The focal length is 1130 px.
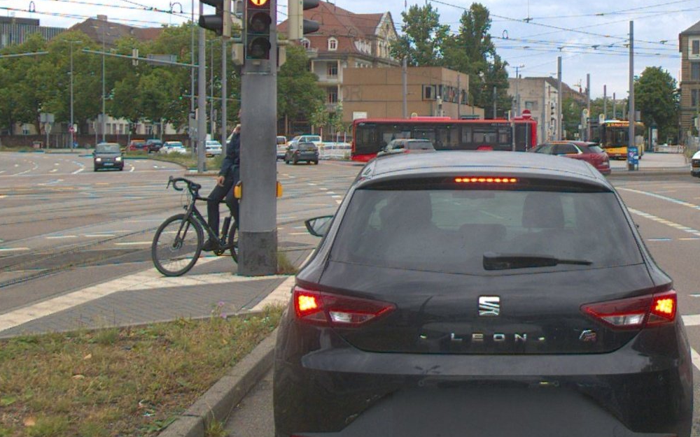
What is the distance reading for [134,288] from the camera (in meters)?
12.4

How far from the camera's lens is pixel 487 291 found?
418 centimetres

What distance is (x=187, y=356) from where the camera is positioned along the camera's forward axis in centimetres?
765

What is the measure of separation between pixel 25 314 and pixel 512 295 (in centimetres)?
730

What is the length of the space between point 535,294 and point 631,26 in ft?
191

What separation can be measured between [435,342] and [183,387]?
9.58 feet

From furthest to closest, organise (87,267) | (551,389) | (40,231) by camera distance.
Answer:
(40,231), (87,267), (551,389)

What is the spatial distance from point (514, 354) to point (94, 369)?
3.96 meters

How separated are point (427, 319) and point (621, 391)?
0.75m

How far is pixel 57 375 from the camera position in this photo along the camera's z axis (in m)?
7.21

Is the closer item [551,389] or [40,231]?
[551,389]

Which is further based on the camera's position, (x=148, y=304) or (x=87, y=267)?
(x=87, y=267)

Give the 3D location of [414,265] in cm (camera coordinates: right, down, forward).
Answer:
(24, 17, 425)

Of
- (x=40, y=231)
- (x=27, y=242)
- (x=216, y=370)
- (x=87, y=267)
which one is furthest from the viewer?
(x=40, y=231)

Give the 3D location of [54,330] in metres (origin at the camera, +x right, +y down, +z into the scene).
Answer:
(-2.38, 0.85, 9.64)

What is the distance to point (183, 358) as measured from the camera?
773cm

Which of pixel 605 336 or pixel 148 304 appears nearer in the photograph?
pixel 605 336

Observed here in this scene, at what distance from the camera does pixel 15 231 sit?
2189cm

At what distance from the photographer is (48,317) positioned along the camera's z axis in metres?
10.4

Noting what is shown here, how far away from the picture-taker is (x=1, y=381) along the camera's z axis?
701cm

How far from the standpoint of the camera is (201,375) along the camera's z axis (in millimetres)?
6996

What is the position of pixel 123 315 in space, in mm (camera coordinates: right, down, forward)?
(-1935, 791, 10174)

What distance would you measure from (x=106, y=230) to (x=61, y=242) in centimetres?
264
